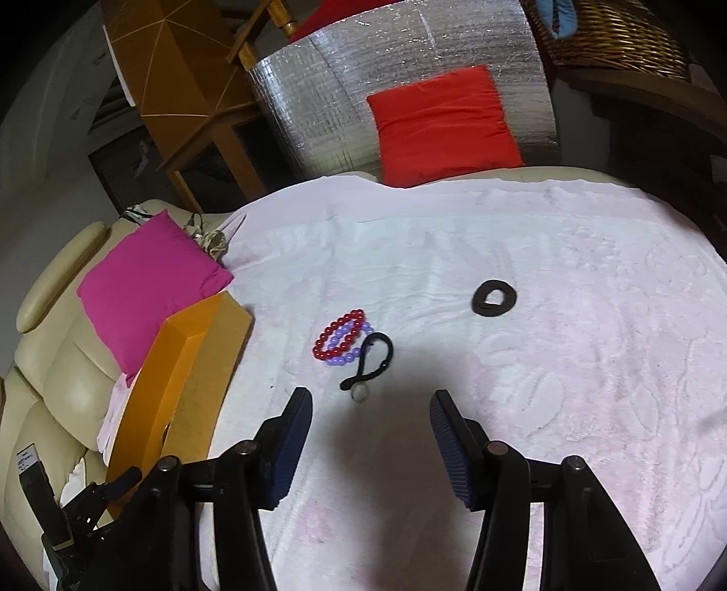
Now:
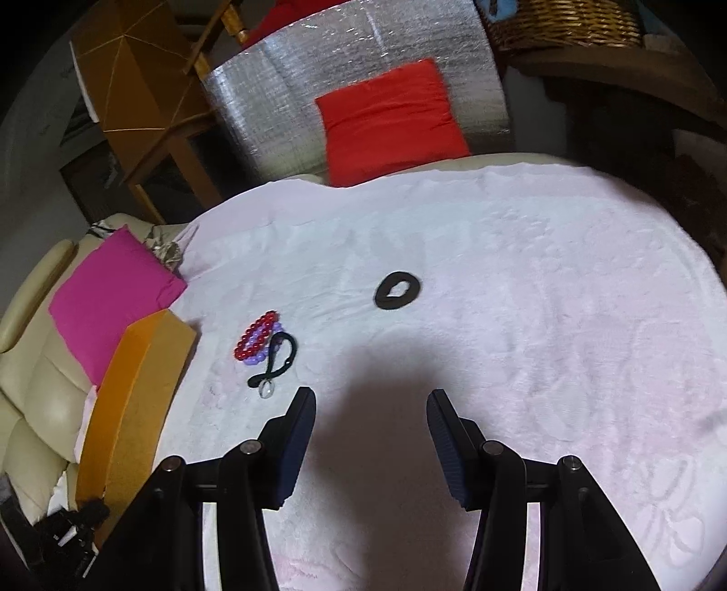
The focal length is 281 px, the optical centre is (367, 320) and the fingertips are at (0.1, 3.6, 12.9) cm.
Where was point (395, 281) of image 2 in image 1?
[490, 289]
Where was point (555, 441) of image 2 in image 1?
[637, 440]
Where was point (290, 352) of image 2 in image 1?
[386, 354]
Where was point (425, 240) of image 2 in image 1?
[509, 250]
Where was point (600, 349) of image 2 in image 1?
[664, 363]
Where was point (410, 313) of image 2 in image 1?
[510, 322]
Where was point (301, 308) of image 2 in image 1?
[391, 308]
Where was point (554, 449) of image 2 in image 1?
[637, 447]
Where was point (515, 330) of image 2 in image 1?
[599, 343]
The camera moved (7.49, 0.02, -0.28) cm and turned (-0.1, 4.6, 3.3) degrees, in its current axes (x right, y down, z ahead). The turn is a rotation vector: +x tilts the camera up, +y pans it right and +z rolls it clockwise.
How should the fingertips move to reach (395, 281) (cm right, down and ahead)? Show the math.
Match in image 1: (490, 289)
Lens distortion: too large to triangulate
Depth by eye: about 28.0 cm
Right of the camera = (x - centre x) * depth / focal length = (395 - 367) * 28.0 / 281 = 2.8 cm
Down from the camera = (y - centre y) * depth / focal length = (281 - 320) * 28.0 / 281 = -3.9 cm
Offset = (right, down, depth) - fingertips = (2.8, -3.9, 28.0) - (0.1, 3.6, 12.9) = (2.7, -7.5, 15.1) cm
Between the fingers? no
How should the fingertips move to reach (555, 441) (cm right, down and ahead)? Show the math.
Match in image 1: (637, 440)
Lens distortion: too large to triangulate
Depth by eye: about 13.8 cm
Right of the camera: about 12.1 cm
Down from the camera: about 7.7 cm
Offset = (right, down, depth) - fingertips = (12.1, 7.7, 13.8) - (0.1, 3.6, 12.9) = (12.0, 4.1, 0.9) cm
Between the fingers? no
